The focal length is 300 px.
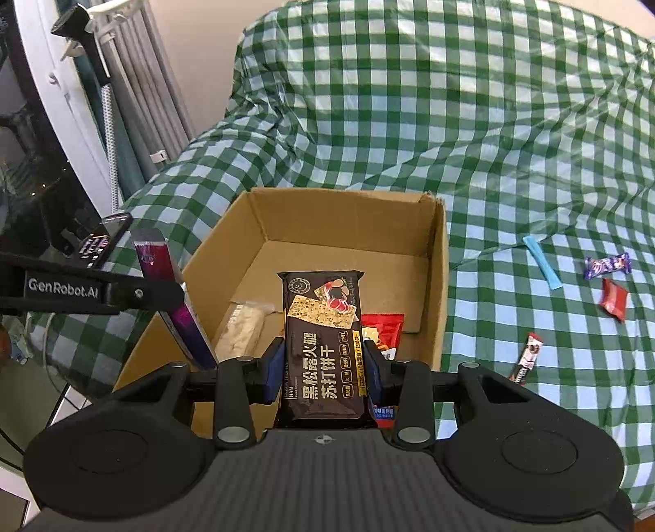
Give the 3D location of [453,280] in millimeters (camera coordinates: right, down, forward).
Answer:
(184, 10, 411)

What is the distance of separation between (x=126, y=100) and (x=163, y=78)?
0.246m

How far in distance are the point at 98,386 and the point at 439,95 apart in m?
0.700

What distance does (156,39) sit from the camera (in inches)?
25.46

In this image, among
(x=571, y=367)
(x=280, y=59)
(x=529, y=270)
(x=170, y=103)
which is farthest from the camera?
(x=170, y=103)

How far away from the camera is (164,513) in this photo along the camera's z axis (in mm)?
32

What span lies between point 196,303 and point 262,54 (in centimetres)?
54.6

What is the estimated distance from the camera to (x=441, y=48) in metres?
0.433

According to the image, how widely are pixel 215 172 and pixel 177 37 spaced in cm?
68.0

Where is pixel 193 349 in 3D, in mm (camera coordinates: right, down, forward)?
(-101, 58, 215)

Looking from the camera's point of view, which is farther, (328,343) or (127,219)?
(127,219)

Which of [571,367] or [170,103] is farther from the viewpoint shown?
[170,103]

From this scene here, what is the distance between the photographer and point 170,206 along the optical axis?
0.390 metres

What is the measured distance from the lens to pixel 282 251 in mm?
460

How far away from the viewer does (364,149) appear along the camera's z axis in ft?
1.920

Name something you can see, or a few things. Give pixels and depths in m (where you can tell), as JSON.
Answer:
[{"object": "blue stick", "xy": [542, 264], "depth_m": 0.380}, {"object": "box", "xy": [348, 216], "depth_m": 0.402}, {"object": "dark brown cracker packet", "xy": [323, 348], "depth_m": 0.132}, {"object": "small brown bar", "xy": [528, 358], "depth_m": 0.295}, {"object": "purple candy", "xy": [605, 266]}, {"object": "red candy", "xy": [614, 300]}]

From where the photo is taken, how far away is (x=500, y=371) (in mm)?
301

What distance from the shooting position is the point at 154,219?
1.210ft
